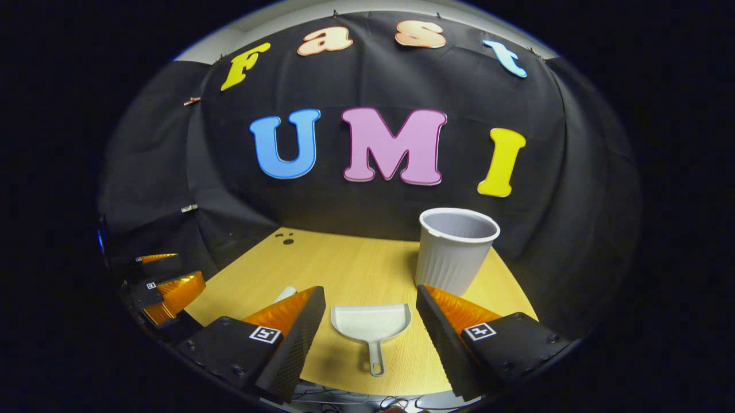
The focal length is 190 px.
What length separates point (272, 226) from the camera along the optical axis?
906 millimetres

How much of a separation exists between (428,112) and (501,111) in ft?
0.936

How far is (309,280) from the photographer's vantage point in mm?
542

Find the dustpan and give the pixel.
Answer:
(371,324)

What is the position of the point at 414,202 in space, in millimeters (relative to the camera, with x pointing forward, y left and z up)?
(670, -173, 38)

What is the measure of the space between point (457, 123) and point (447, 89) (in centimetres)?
14.2

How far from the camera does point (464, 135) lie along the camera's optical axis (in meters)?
0.510

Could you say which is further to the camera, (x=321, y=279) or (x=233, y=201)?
(x=233, y=201)

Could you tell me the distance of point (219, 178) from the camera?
2.463ft

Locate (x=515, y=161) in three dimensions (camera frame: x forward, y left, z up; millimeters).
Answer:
(496, -548, 210)

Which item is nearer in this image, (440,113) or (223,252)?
(440,113)

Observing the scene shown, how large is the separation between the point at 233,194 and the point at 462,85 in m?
1.203

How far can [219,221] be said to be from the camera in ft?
2.486

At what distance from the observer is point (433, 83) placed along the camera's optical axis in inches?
17.09

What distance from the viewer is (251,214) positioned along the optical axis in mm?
874

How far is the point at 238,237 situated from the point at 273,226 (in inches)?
9.58

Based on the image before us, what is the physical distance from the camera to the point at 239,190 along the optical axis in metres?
0.814
